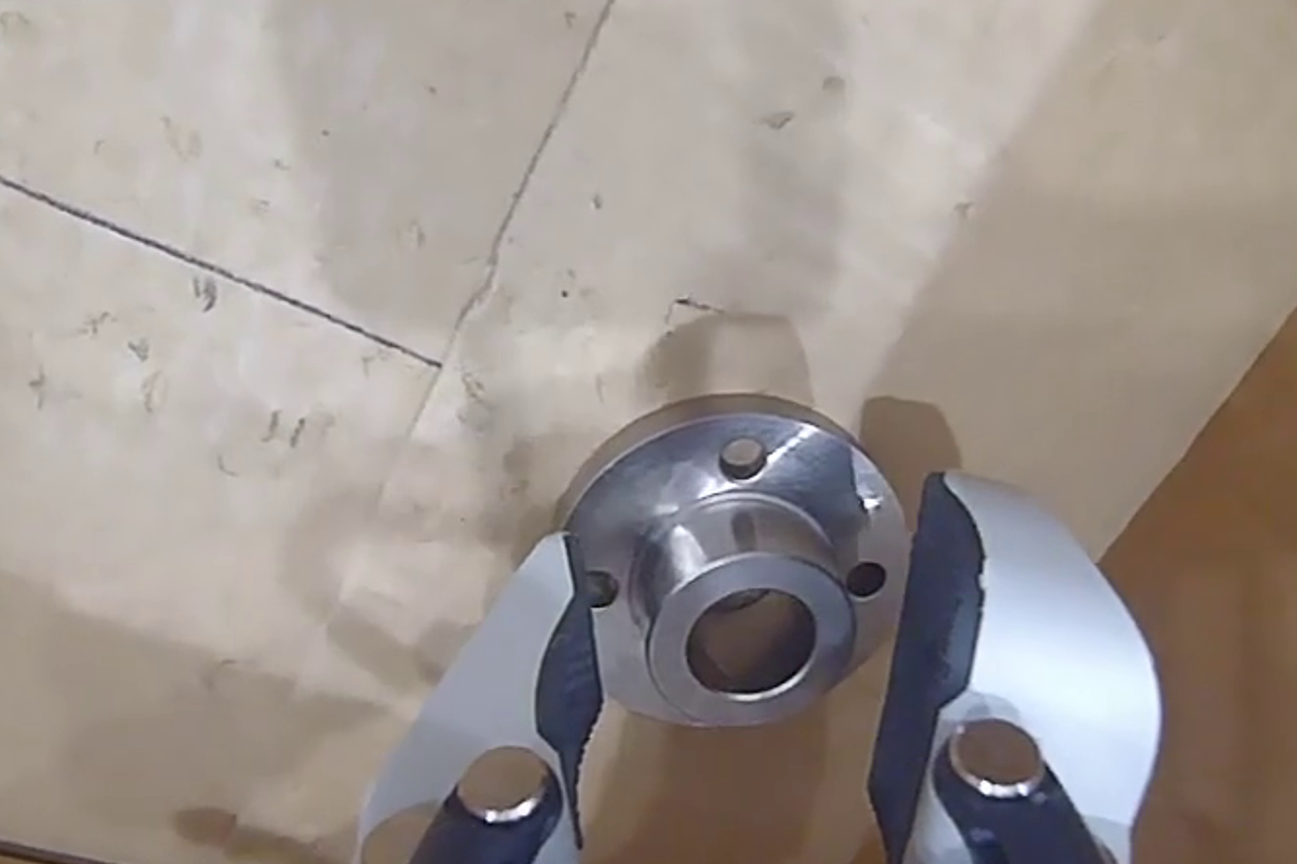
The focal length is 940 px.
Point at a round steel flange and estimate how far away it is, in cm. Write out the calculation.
Position in the image: (740, 540)
Edges: (703, 399), (782, 716)
Apparent size = sqrt((782 - 703)**2 + (716 - 399)**2) = 327 px
Physical size ~ 4.6 cm
Distance = focal length * physical size / apparent size = 940 * 4.6 / 327 = 13.2 cm
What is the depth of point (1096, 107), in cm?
12.1
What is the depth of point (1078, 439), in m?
0.146
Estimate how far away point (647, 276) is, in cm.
12.3
